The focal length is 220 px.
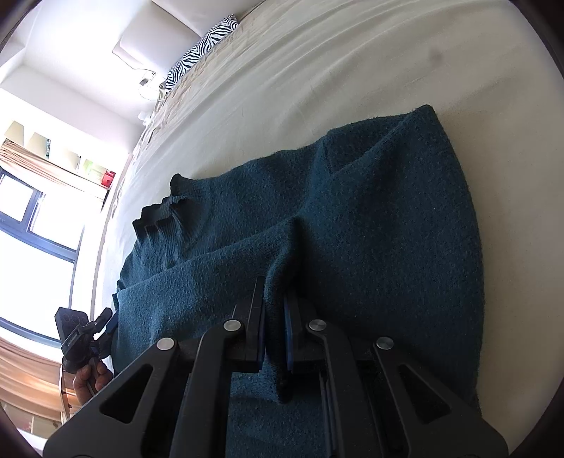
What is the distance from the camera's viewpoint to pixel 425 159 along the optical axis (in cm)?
8.2

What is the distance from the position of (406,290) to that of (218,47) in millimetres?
1162

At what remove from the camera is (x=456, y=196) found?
0.231 feet

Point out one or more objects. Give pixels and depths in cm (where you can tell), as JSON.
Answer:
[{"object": "dark teal knitted sweater", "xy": [370, 218], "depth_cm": 9.3}, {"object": "beige bed sheet", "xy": [352, 53], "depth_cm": 15.5}, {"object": "window", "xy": [31, 229]}]

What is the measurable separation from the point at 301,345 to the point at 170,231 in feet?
0.626

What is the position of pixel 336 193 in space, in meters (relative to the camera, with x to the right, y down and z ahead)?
(0.030, -0.016, 0.106)

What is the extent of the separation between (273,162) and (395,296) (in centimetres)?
11.8

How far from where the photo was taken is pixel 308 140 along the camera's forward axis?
6.00 inches

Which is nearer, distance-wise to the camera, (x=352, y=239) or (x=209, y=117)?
(x=352, y=239)

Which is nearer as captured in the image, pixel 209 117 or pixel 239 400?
pixel 239 400

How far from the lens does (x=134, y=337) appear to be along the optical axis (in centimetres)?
19.3

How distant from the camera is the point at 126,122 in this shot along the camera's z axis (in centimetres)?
159.8

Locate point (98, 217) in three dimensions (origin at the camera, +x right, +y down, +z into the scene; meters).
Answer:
(-2.042, -0.094, 1.850)

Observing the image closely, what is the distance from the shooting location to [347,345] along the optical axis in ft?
0.208

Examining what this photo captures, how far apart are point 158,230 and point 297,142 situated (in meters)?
0.177

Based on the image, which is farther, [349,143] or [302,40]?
[302,40]

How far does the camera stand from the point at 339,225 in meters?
0.101

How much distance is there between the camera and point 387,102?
0.119 meters
